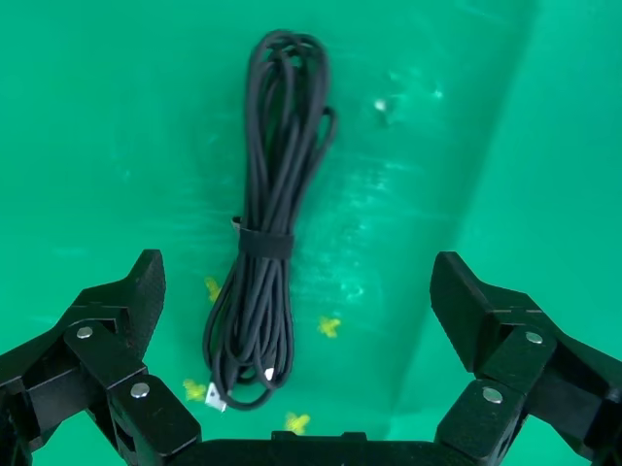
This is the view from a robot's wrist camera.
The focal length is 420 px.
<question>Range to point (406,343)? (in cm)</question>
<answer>23.8 centimetres.</answer>
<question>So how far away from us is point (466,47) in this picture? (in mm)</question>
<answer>212 millimetres.</answer>
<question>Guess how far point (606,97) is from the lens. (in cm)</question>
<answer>21.5 centimetres.</answer>
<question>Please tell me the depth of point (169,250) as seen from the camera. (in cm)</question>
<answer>23.2 centimetres.</answer>
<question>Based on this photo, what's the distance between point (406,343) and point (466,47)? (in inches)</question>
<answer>6.1 inches.</answer>
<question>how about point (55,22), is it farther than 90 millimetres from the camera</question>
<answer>Yes.</answer>
